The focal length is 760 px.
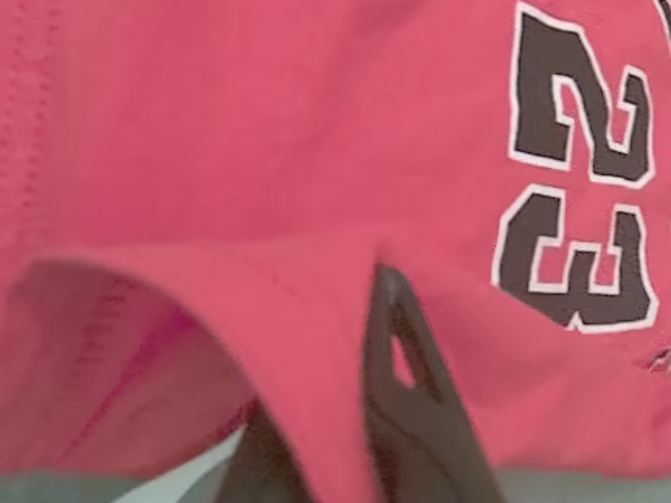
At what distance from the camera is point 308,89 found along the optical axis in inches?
6.14

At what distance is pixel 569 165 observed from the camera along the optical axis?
0.755 ft

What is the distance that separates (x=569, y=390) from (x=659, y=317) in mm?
81

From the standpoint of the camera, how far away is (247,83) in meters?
0.148

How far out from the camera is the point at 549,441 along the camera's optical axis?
0.202m

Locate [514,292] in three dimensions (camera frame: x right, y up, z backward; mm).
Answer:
(50, -12, -212)

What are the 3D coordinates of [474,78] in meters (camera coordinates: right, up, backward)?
(0.037, 0.046, -0.198)

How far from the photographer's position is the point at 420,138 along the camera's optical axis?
185mm

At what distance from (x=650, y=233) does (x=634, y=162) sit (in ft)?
0.087

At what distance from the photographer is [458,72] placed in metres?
0.195

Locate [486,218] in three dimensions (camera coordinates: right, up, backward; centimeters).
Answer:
(4.1, 0.9, -20.2)

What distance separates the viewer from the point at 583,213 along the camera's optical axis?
0.235 metres

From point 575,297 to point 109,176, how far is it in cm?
15.3

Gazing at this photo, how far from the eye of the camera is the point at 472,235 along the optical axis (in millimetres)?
198

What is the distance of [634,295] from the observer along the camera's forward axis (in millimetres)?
255
